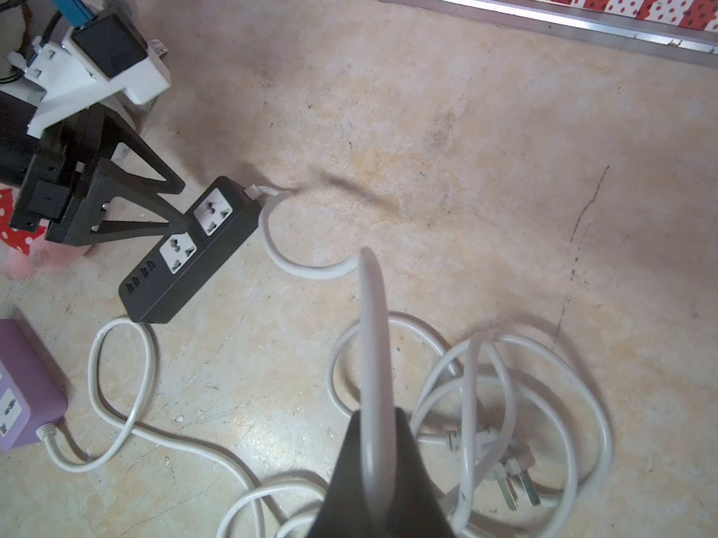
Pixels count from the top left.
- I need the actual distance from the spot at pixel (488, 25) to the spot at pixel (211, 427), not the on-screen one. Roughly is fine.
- 18 in
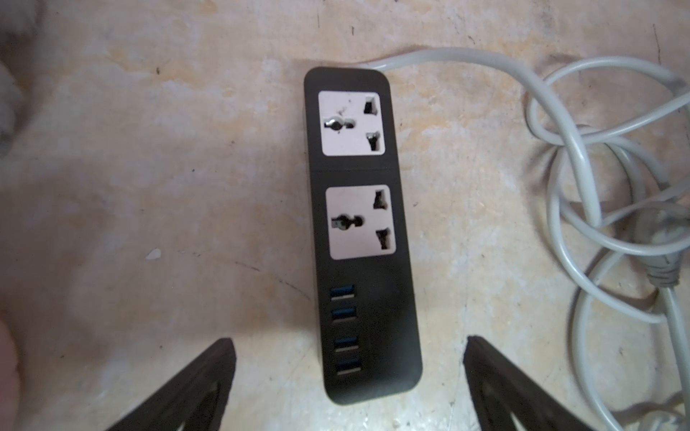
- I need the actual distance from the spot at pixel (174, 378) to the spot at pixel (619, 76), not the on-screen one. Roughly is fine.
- 15 in
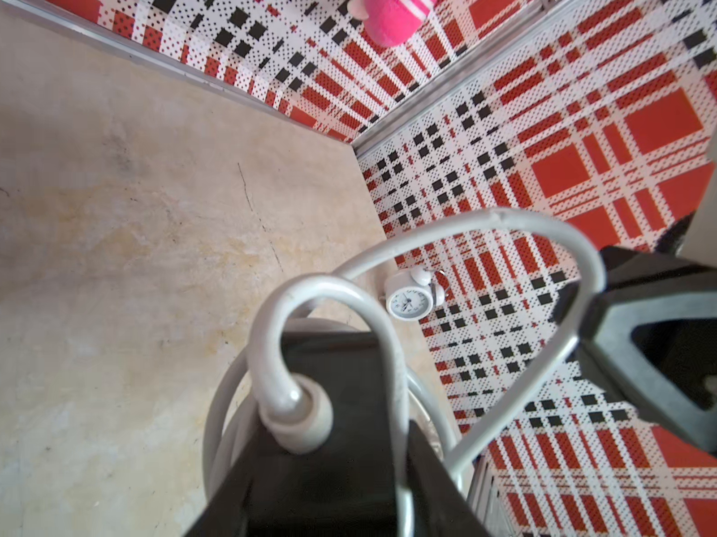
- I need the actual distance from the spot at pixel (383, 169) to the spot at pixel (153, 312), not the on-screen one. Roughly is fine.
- 25 in
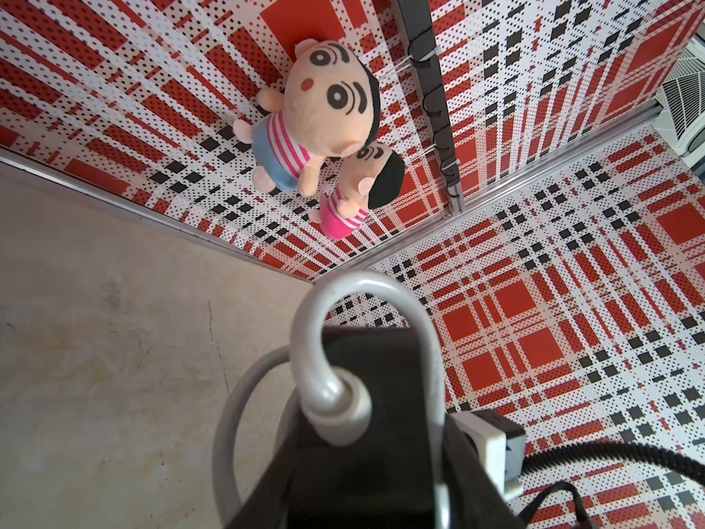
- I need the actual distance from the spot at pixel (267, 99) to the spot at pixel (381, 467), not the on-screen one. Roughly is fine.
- 16 in
